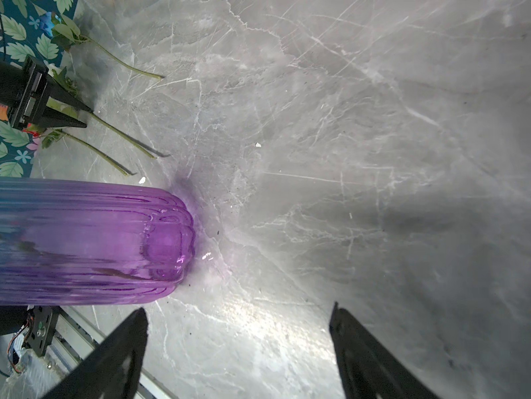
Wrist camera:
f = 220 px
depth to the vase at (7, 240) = 6 in.
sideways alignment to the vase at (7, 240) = Left: 6 in.
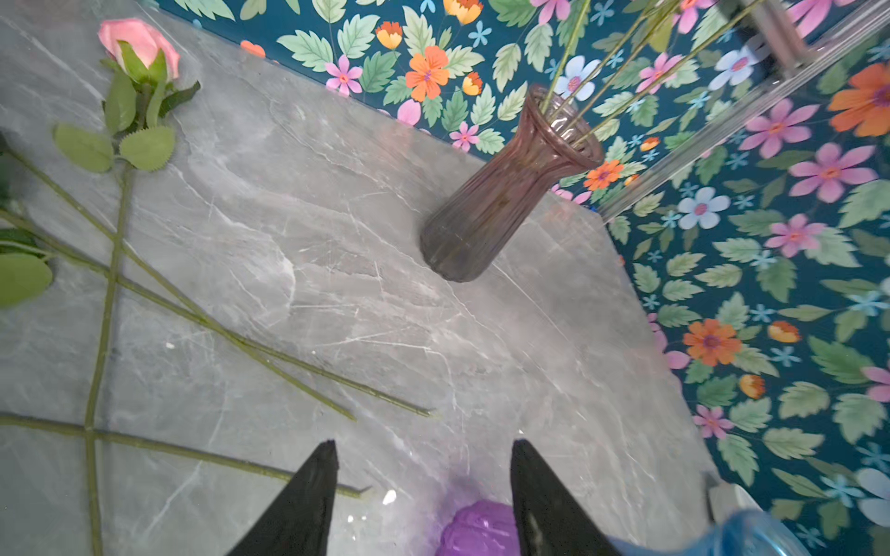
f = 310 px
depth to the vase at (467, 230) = 15 in.
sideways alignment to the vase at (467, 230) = Right: 2 in.
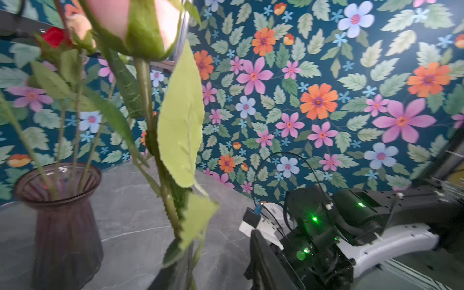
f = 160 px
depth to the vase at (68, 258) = 11 in.
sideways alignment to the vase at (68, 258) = Left: 10 in.
